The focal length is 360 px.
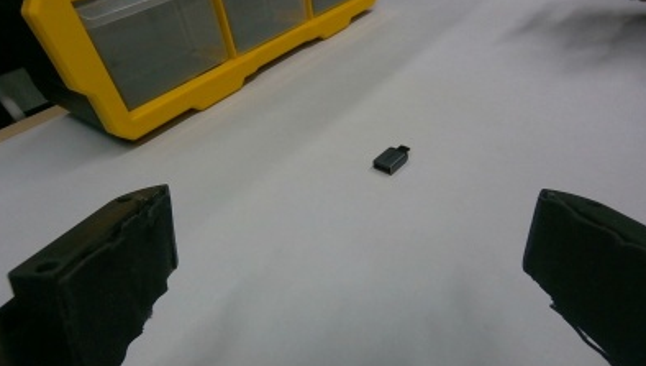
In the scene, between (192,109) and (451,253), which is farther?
(192,109)

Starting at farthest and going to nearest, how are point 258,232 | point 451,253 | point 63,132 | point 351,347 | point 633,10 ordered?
point 633,10, point 63,132, point 258,232, point 451,253, point 351,347

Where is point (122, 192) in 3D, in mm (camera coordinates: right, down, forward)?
(-137, 7, 238)

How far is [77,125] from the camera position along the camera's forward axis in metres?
0.328

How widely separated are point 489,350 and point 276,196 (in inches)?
5.35

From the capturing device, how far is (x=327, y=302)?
0.158 meters

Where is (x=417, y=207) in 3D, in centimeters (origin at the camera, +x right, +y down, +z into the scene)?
(5.2, 1.4, 19.8)

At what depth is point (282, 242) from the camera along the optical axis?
188mm

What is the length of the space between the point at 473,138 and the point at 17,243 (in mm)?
298

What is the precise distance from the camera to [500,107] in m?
0.269

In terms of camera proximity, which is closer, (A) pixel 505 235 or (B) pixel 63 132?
(A) pixel 505 235

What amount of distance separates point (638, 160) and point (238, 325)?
0.784ft

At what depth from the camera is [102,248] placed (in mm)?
64

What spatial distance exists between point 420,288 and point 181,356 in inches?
4.20

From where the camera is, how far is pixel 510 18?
0.414 metres

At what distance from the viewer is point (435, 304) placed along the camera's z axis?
5.99 inches

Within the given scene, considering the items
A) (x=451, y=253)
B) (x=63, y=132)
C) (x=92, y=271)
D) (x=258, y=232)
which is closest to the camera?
(x=92, y=271)

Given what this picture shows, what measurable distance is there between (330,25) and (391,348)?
38.5 cm

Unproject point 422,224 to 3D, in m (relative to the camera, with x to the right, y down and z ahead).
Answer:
(0.052, 0.022, 0.188)

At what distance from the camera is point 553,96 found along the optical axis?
27.3 cm

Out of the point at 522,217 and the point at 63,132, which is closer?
the point at 522,217

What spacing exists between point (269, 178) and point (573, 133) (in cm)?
20.1

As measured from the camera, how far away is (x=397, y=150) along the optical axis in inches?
9.21
